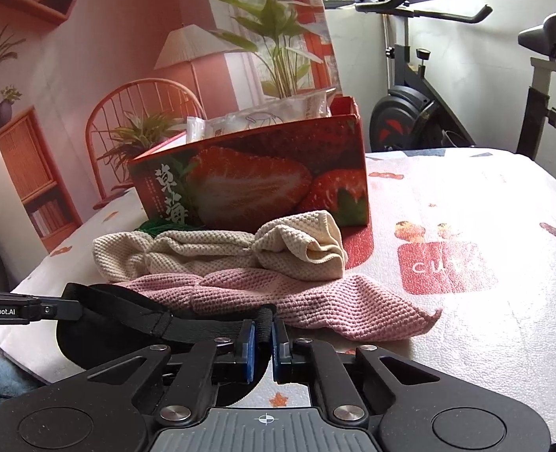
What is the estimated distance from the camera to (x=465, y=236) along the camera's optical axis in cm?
27.9

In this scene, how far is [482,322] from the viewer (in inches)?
7.12

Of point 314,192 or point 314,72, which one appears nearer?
point 314,192

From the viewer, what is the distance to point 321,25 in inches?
34.43

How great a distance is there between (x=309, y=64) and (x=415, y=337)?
0.982 metres

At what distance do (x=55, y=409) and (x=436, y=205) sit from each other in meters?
0.405

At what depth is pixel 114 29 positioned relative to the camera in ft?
2.234

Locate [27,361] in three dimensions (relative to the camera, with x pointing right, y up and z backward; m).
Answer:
(-0.307, -0.156, -0.234)

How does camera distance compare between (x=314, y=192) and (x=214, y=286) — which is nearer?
(x=214, y=286)

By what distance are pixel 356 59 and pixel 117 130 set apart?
113.8 cm

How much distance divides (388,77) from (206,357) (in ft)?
5.326

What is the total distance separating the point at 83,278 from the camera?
0.381 m

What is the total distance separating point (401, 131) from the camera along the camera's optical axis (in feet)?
3.667

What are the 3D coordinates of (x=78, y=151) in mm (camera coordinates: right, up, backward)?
(-657, 270, -803)

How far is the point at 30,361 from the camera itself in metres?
0.233

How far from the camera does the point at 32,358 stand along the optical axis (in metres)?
0.238

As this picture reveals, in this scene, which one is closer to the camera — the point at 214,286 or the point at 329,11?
the point at 214,286

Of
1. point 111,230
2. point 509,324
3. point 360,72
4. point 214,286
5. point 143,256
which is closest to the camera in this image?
point 509,324

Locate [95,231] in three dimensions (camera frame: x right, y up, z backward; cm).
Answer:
(-39.1, -0.3, -54.8)

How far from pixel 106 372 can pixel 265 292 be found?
174mm

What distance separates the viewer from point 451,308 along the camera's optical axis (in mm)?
203

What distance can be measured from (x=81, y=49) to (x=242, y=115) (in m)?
0.694

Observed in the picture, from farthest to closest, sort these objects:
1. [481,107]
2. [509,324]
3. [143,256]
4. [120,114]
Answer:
[481,107], [120,114], [143,256], [509,324]
